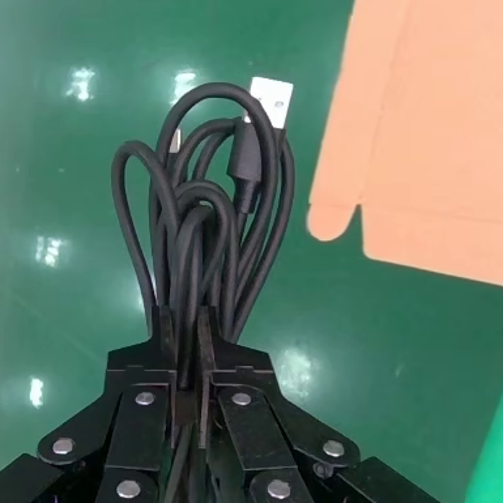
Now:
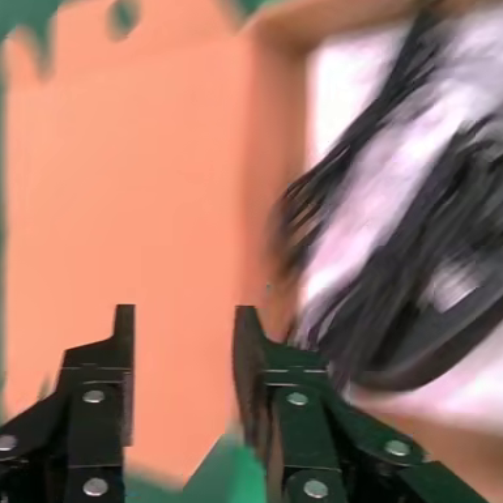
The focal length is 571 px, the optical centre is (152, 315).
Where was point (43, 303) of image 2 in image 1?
[352, 144]
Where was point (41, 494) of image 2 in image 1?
on the gripper
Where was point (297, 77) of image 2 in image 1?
out of view
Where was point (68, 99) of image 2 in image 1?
out of view
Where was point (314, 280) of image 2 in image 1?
out of view
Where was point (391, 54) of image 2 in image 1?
out of view
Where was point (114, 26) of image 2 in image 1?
out of view
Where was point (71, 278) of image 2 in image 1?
[394, 119]
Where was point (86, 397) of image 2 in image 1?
on the gripper
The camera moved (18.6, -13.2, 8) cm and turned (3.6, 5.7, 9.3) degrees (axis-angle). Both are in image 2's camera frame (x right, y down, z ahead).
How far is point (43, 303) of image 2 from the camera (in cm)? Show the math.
Same point in image 1: (352, 144)
Lens distortion: small
Without the rotation = (352, 144) rotated by (-3.6, -5.7, -9.3) degrees = (262, 162)
Disparity in x = 262 - 43 = 219 px
Pixels from centre = 262 - 152 = 110 px
Depth = (focal length * move right - pixels from centre * move ahead) / disparity = (571 * 18.6 - 110 * 8) / 219 = (10620.6 - 880) / 219 = 9740.6 / 219 = 44.5 cm
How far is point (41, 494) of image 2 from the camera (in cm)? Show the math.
Same point in image 1: it moves with the camera, so can't triangulate
Estimated depth ≈ 10.9 cm
